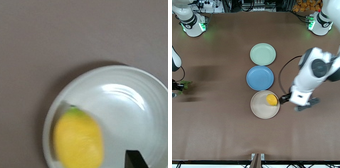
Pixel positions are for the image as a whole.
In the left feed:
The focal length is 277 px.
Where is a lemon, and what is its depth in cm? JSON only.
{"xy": [78, 142], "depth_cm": 34.3}
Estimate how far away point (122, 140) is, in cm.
39.8
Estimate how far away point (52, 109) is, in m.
0.37
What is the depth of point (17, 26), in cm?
37.0
